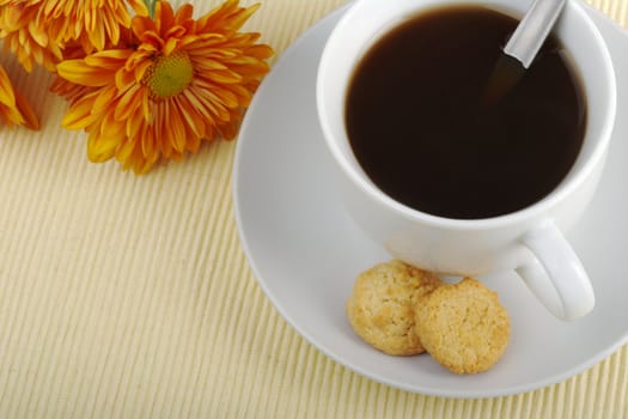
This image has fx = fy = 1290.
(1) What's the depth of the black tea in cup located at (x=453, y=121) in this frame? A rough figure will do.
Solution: Depth: 17 in.
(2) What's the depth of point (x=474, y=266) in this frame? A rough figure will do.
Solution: Depth: 16 in.
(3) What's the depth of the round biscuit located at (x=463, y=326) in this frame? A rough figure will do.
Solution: Depth: 17 in.
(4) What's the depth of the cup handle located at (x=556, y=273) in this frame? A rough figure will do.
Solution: Depth: 15 in.
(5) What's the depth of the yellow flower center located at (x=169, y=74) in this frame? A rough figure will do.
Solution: Depth: 18 in.
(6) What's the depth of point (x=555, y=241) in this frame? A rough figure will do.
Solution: Depth: 15 in.
